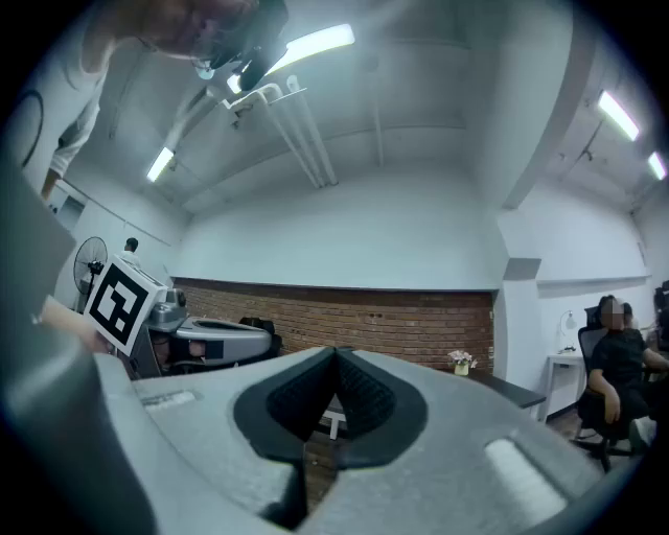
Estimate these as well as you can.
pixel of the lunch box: not visible
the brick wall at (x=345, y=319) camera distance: 147cm
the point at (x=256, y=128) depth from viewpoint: 157cm
